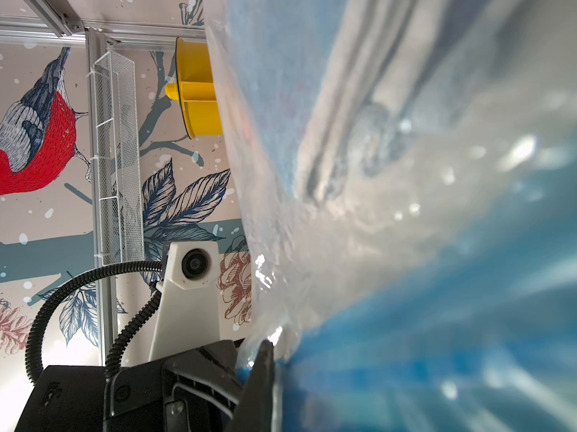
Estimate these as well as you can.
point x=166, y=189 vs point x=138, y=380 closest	Point x=138, y=380
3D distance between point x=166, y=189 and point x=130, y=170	9.3 cm
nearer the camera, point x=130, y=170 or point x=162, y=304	Point x=162, y=304
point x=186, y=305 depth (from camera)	18.5 cm
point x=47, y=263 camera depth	58.7 cm
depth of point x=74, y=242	59.9 cm
